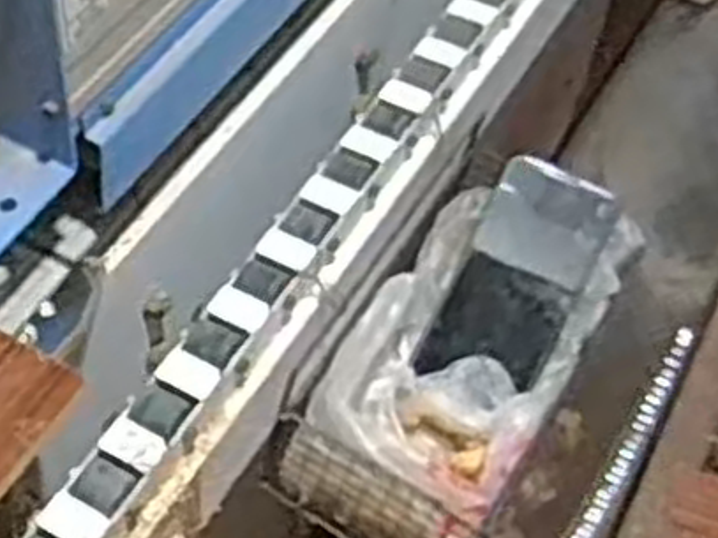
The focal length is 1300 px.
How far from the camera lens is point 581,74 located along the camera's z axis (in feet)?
6.242

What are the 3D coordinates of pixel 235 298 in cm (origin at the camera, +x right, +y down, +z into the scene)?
(-6.6, 1.6, 69.3)

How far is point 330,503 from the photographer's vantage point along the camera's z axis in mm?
787

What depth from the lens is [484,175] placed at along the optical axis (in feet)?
2.986

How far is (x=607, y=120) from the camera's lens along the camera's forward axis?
2300 mm

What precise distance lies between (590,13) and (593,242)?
1.042 meters

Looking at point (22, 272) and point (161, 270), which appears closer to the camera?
point (22, 272)

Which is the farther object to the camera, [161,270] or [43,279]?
[161,270]

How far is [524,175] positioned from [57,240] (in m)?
0.328

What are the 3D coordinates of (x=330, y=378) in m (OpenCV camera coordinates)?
(-0.017, 0.064, 0.762)

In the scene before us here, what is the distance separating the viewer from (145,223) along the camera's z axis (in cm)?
73.6

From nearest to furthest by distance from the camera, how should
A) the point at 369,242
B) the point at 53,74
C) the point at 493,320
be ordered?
the point at 53,74
the point at 369,242
the point at 493,320

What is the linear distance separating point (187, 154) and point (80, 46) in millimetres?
173

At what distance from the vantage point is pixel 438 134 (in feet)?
2.715

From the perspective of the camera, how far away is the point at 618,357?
6.876ft

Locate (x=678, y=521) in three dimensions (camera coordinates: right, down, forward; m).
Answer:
(0.167, 0.133, 0.721)

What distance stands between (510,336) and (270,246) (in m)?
0.221

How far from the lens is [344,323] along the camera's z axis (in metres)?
0.764

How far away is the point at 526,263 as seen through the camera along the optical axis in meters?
0.874

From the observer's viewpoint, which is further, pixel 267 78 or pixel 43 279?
pixel 267 78

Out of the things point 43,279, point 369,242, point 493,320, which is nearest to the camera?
point 43,279

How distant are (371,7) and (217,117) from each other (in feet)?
0.789

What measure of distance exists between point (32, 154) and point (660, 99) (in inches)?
71.91
